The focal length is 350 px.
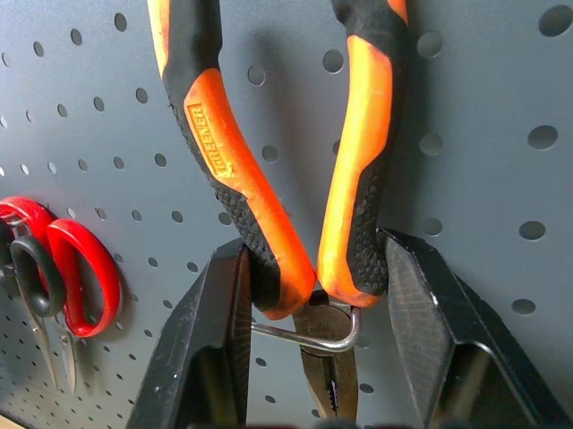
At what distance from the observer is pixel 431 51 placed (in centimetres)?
8.5

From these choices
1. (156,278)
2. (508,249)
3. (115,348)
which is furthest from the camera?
(115,348)

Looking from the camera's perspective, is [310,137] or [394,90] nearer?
[394,90]

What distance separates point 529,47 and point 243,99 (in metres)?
0.076

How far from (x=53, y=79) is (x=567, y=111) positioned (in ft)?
0.575

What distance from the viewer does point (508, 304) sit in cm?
10.3

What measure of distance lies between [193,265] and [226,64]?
3.38 inches

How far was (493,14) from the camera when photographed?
0.078 meters

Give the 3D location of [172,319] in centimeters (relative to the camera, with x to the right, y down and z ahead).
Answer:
(-2.2, 2.1, 7.0)

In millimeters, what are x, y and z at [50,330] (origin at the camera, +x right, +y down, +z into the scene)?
(-154, 75, 227)

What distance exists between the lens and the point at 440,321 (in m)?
0.065

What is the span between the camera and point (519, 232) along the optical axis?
0.094 metres

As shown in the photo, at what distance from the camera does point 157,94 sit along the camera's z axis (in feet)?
0.400

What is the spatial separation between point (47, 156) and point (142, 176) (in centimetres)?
6.2

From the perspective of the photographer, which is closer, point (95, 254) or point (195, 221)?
point (195, 221)

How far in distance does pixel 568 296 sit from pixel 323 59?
0.095 metres

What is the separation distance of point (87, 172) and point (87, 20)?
0.063m

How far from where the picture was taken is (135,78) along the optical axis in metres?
0.123

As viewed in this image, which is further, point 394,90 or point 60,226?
point 60,226

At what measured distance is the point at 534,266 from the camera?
9.6 centimetres

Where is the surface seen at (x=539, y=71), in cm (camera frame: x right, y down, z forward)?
(5.9, -3.3, 7.9)

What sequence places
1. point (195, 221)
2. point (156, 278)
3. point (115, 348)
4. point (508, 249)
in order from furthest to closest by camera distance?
point (115, 348) → point (156, 278) → point (195, 221) → point (508, 249)

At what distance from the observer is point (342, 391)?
0.351ft
